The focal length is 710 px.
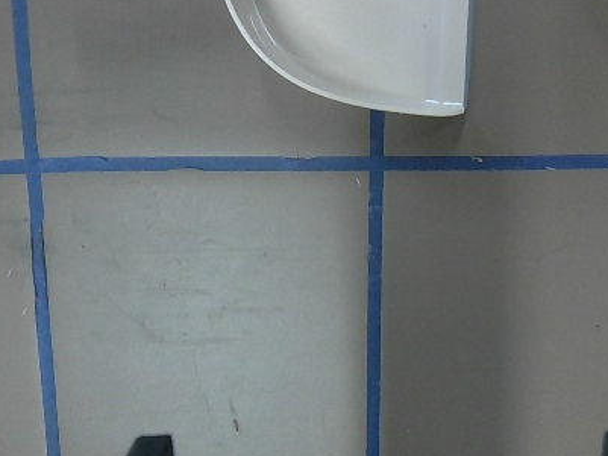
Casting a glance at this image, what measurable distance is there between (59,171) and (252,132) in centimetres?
13.7

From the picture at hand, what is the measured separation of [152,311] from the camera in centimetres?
51.3

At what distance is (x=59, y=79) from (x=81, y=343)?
186 mm

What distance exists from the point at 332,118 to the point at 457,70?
89mm

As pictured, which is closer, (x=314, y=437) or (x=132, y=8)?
(x=132, y=8)

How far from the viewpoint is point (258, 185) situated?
0.50m

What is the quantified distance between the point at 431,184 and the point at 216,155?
5.92 inches

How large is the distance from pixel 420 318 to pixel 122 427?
0.23 meters

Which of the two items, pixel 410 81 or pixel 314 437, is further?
pixel 314 437

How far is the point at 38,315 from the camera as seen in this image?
1.697ft

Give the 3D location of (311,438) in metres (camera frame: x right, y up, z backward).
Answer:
(0.006, -0.157, -0.521)

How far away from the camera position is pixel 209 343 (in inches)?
20.25

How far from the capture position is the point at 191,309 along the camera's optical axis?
51.2cm

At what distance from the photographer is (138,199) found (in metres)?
0.50

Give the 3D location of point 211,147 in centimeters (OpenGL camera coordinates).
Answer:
(-6.3, 5.5, -49.6)

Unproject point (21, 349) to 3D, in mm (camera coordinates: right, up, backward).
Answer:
(-205, -88, -521)

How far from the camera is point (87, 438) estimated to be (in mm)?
528

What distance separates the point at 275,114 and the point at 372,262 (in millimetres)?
123

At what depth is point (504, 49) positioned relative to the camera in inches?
18.85

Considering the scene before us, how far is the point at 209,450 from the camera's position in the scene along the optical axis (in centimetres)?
52.5
